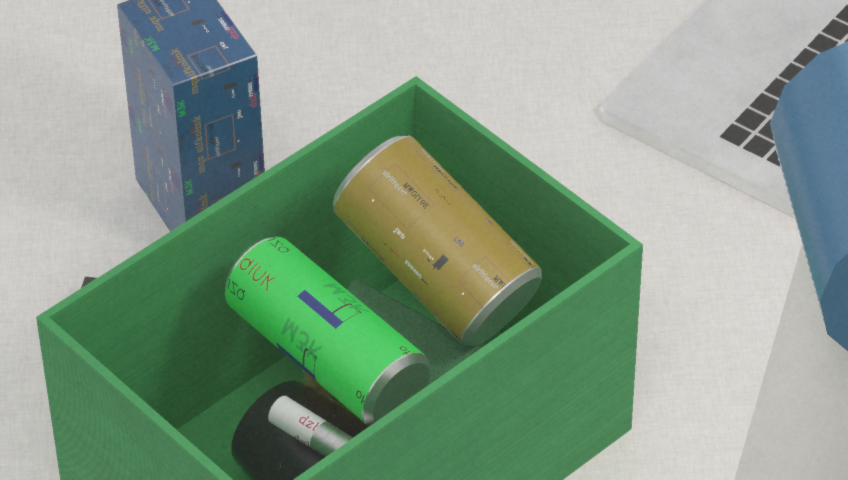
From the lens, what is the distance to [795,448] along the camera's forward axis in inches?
56.14

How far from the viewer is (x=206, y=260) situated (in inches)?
73.23

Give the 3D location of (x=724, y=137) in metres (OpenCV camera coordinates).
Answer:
(0.207, -0.070, 2.103)

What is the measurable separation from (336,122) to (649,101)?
21.9cm

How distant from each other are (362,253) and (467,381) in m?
0.240

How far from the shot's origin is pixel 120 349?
1.848 m

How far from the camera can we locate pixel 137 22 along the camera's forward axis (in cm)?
196.7

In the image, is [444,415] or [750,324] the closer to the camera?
[444,415]

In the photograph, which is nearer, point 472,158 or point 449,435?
point 449,435

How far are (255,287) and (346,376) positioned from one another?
0.086m

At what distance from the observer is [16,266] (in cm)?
204.2

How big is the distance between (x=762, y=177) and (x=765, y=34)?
144 mm

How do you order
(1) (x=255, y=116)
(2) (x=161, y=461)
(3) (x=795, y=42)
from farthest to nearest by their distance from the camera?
(3) (x=795, y=42)
(1) (x=255, y=116)
(2) (x=161, y=461)

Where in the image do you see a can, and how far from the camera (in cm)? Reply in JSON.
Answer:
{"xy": [325, 329], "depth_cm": 179.5}

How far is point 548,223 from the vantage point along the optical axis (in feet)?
6.159

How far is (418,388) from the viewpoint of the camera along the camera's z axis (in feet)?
5.911

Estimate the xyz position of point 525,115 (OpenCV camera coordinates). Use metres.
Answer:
(0.071, -0.087, 2.138)

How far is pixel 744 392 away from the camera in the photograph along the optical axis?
1960 millimetres
